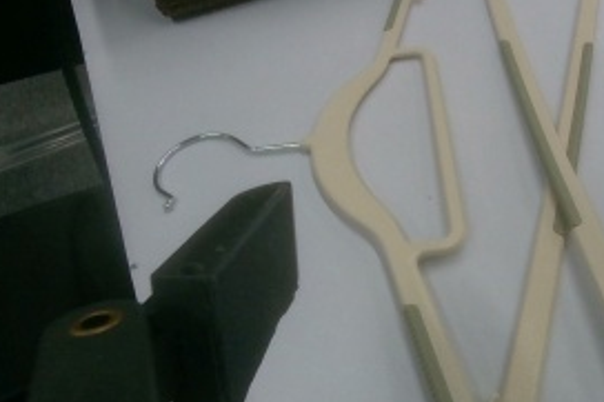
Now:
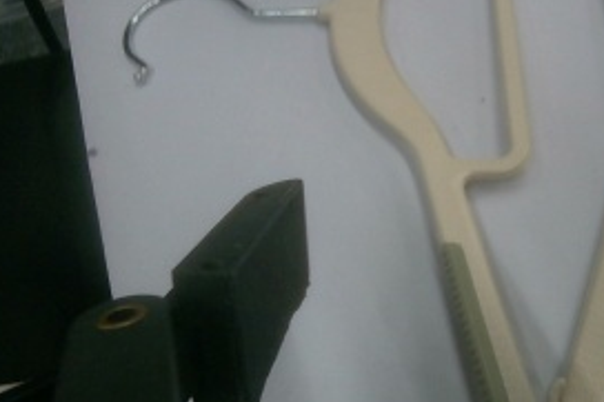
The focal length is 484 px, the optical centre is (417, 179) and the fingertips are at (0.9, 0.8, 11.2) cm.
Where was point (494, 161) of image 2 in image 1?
[438, 240]
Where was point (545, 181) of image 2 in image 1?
[478, 255]
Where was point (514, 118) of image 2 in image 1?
[452, 209]
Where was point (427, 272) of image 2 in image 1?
[393, 328]
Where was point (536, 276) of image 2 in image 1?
[475, 324]
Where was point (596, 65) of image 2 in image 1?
[512, 164]
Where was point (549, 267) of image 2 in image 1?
[485, 317]
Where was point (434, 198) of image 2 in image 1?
[395, 272]
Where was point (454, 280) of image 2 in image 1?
[414, 331]
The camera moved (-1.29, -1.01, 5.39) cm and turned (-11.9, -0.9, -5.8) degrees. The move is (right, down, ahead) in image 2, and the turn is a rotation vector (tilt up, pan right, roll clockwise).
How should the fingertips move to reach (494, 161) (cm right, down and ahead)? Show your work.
In image 1: (438, 240)
Lens distortion: small
Without the rotation = (438, 240) rotated by (11.9, 0.9, 5.8) degrees = (444, 141)
Parallax in x = 444 − 494 = -50 px
Pixels from centre = 444 − 417 = 27 px
Depth = (focal length × move right − pixels from centre × move ahead) / parallax = (484 × (-1.29) − 27 × 5.39) / (-50) = (-624.36 − 145.53) / (-50) = -769.89 / (-50) = 15.4 cm
Right of the camera = (x − centre x) × depth / focal length = (494 − 417) × 15.4 / 484 = 2.4 cm
Down from the camera = (y − centre y) × depth / focal length = (161 − 179) × 15.4 / 484 = -0.6 cm
From the fingertips = (right, down, depth) − fingertips = (2.4, -0.6, 15.4) − (0.9, 0.8, 11.2) = (1.5, -1.4, 4.2) cm
Between the fingers? no
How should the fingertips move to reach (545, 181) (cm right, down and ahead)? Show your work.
In image 1: (478, 255)
Lens distortion: small
Without the rotation = (478, 255) rotated by (11.9, 0.9, 5.8) degrees = (482, 160)
Parallax in x = 482 − 545 = -63 px
Pixels from centre = 482 − 417 = 65 px
Depth = (focal length × move right − pixels from centre × move ahead) / parallax = (484 × (-1.29) − 65 × 5.39) / (-63) = (-624.36 − 350.35) / (-63) = -974.71 / (-63) = 15.5 cm
Right of the camera = (x − centre x) × depth / focal length = (545 − 417) × 15.5 / 484 = 4.1 cm
Down from the camera = (y − centre y) × depth / focal length = (181 − 179) × 15.5 / 484 = 0.1 cm
From the fingertips = (right, down, depth) − fingertips = (4.1, 0.1, 15.5) − (0.9, 0.8, 11.2) = (3.2, -0.7, 4.3) cm
Between the fingers? no
